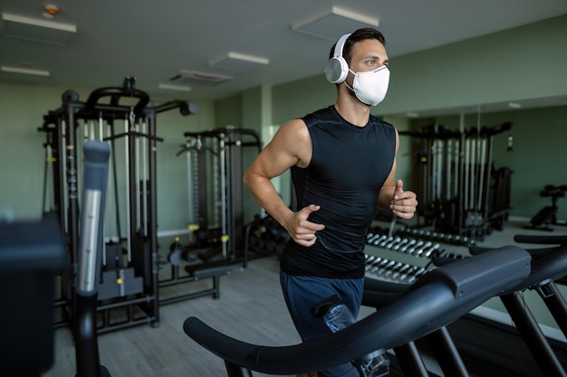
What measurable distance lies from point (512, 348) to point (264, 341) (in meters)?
1.52

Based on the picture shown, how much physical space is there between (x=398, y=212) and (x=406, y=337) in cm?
58

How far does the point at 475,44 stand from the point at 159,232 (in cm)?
519

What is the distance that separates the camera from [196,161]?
17.6 feet

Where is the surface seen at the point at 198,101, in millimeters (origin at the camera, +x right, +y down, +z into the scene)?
(-1459, -1498, 6969)

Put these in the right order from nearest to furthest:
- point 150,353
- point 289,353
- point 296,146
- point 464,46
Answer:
point 289,353 < point 296,146 < point 150,353 < point 464,46

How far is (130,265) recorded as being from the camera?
3254 millimetres

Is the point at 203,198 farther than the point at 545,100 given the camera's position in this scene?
Yes

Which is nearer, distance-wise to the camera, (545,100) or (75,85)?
(545,100)

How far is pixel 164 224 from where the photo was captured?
21.8 ft

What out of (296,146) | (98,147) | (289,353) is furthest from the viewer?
(296,146)

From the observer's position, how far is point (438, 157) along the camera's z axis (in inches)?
162

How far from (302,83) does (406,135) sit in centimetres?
160

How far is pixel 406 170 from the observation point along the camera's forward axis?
4.21 m

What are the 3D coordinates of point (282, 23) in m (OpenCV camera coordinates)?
(-0.01, -1.23, 3.01)

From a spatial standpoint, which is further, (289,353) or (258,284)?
(258,284)

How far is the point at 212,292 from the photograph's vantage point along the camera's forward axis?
3.59 metres

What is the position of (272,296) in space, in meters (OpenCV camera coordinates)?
(-0.10, 0.97, 3.63)

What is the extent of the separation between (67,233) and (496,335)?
309 cm

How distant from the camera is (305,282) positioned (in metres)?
1.23

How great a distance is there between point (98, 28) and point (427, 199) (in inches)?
135

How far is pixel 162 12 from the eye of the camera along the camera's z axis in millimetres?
2754

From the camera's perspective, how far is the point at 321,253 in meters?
1.23
